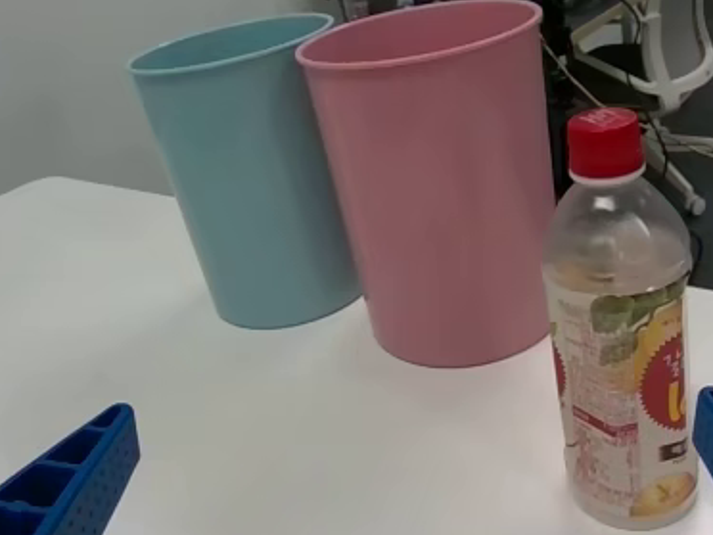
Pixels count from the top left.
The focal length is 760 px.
the bottle at (621, 355) real width	6.0 centimetres.
the bottle at (621, 355) distance from lens	33.4 centimetres.
